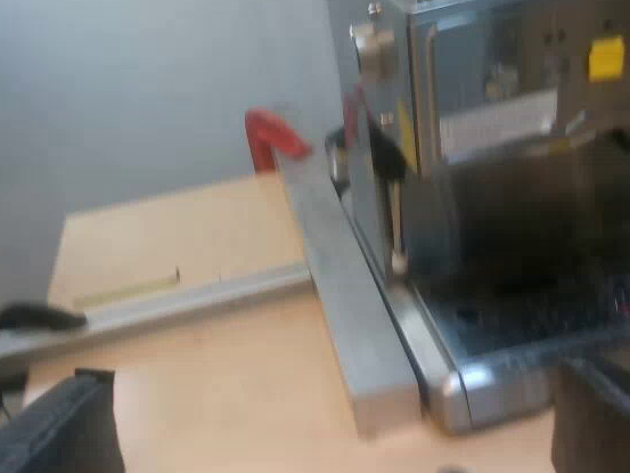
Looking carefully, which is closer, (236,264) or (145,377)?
(145,377)

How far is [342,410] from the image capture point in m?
0.55

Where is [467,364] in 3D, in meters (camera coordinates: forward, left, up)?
(0.500, -0.111, -0.093)

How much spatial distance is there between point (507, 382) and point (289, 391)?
183mm

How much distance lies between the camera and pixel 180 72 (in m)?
1.03

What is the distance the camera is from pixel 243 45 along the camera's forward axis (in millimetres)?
1023

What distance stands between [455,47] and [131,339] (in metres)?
0.43

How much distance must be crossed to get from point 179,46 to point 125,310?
489mm

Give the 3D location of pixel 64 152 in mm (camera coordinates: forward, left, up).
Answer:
(1069, 384, 129)

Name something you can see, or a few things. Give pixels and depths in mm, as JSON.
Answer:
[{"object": "thinner rail", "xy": [166, 307], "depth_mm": 657}, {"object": "black clamp handle", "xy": [41, 318], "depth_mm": 645}, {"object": "wooden table", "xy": [235, 398], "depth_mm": 583}, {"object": "thick aluminium bar", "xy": [337, 284], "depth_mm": 606}, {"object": "espresso machine", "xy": [508, 136], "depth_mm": 401}, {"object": "red clamp", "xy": [269, 136], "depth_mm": 833}]

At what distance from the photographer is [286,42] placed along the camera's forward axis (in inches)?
40.70

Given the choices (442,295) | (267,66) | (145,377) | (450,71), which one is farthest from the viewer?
(267,66)

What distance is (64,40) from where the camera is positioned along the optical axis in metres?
0.98

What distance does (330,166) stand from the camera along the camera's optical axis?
2.486ft

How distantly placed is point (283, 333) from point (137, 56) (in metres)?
0.56

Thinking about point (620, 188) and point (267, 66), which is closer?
point (620, 188)

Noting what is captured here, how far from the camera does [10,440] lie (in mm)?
93

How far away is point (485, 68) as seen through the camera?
37.5cm
